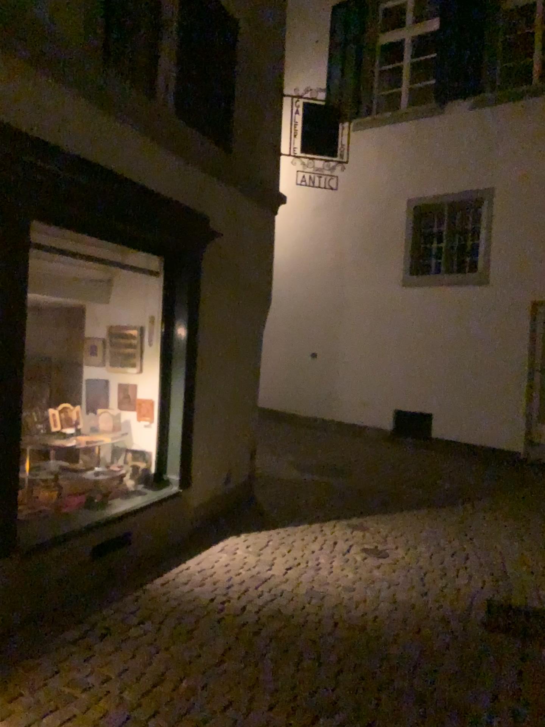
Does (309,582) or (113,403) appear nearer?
(309,582)

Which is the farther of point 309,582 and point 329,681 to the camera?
point 309,582

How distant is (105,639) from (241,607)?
833 millimetres

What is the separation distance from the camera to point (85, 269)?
4.45 metres

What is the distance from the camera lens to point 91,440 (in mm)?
4547

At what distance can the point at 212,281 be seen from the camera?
4.84m

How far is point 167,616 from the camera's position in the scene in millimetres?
3340

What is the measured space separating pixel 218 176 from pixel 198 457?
2.25m

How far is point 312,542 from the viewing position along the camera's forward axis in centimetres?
474

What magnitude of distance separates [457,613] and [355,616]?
26.5 inches

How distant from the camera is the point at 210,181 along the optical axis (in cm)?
475

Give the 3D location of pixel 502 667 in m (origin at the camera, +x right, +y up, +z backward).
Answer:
(1.20, -1.61, -3.16)

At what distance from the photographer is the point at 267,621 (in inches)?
134

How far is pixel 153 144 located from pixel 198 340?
149 cm

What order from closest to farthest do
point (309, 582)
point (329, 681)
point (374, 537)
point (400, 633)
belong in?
point (329, 681)
point (400, 633)
point (309, 582)
point (374, 537)

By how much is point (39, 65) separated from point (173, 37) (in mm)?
1529

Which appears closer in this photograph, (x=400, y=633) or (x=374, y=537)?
(x=400, y=633)

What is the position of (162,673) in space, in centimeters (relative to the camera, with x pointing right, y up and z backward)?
(-50, -145, -279)

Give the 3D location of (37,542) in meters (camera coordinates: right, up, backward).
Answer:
(-1.24, -0.99, -3.22)

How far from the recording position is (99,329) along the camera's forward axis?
4707 mm

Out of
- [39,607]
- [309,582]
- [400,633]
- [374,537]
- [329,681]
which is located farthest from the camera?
[374,537]

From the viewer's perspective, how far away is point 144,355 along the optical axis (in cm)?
464

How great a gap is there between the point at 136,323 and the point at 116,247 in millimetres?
759
